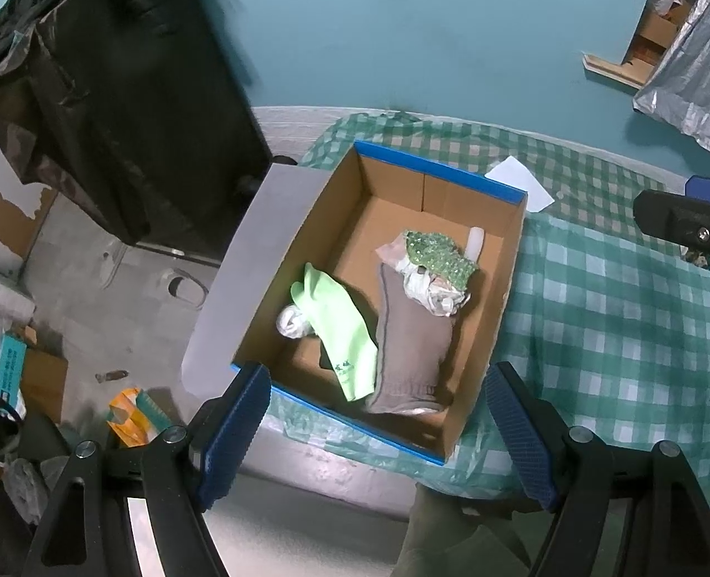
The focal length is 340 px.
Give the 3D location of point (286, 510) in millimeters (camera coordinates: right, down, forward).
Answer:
(-190, 589, 754)

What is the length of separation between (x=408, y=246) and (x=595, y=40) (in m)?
0.764

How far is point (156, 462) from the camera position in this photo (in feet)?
0.215

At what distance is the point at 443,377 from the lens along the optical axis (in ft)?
1.281

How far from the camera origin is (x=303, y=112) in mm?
1026

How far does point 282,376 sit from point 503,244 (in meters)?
0.340

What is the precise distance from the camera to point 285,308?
38.0 cm

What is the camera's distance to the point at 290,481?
100.6 cm

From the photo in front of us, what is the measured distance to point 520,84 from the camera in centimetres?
70.9

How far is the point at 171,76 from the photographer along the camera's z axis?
2.108 ft

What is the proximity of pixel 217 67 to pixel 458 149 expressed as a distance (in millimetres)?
770

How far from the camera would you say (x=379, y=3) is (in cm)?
59.8

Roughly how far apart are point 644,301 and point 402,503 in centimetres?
92.7

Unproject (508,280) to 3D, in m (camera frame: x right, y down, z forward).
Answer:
(0.152, -0.007, 0.315)

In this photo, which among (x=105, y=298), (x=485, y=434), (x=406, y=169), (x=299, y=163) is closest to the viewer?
(x=485, y=434)

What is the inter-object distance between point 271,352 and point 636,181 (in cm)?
115.2

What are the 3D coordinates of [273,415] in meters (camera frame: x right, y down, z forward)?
(-0.103, 0.158, 0.397)

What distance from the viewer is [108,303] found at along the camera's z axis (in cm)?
135.0

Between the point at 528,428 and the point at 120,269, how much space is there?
1807 millimetres

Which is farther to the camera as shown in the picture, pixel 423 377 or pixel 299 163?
pixel 299 163

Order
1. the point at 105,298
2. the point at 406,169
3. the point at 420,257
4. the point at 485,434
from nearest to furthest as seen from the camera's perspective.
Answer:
1. the point at 420,257
2. the point at 485,434
3. the point at 406,169
4. the point at 105,298

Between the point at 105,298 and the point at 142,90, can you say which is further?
the point at 105,298

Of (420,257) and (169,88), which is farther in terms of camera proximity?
(169,88)
